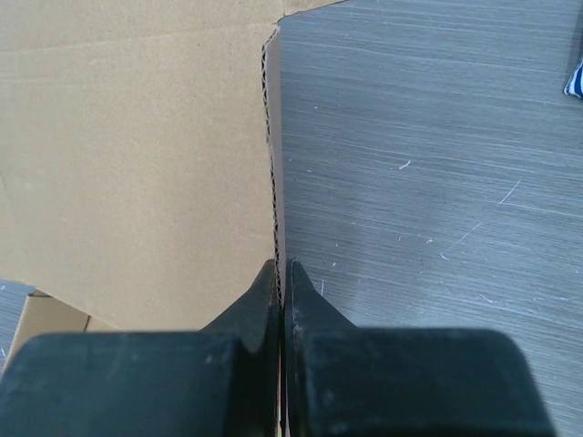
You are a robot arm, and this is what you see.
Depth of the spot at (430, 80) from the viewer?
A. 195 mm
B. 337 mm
B.
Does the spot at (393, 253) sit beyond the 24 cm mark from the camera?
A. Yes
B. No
A.
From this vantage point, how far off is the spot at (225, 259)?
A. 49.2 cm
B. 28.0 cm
B.
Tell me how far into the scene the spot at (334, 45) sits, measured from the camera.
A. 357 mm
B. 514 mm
A.
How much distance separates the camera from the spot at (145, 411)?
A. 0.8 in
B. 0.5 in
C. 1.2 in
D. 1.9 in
C.
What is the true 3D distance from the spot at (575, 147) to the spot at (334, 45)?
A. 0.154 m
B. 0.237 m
B.
